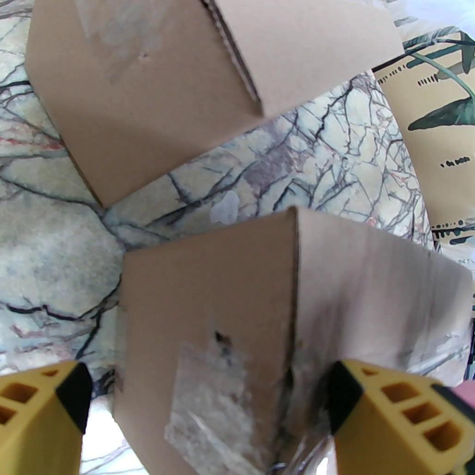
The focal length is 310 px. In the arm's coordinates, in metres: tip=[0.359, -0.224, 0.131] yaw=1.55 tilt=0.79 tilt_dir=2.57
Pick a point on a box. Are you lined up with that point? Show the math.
Box: pixel (142, 86)
Spot straight below the gripper: (109, 322)
Error right in the image ≈ -0.020 m (as if seen from straight overhead; perspective puts the point's pixel right of the landing spot)
Error up in the image ≈ 0.096 m
Image right, in the arm's axes = (cos(yaw), sin(yaw)) = (cos(1.55), sin(1.55)) = (0.021, 1.000)
Image up, in the arm's axes = (-sin(yaw), cos(yaw)) = (-1.000, 0.021)
Move = error right · image right + error up · image up = -0.020 · (0.021, 1.000) + 0.096 · (-1.000, 0.021) = (-0.096, -0.018) m
New position = tip + move = (0.359, -0.224) + (-0.096, -0.018) = (0.263, -0.242) m
Length of the move = √((-0.096)² + (-0.018)²) = 0.098 m
Lined up (within 0.02 m)? 0.098 ≥ 0.02, so no
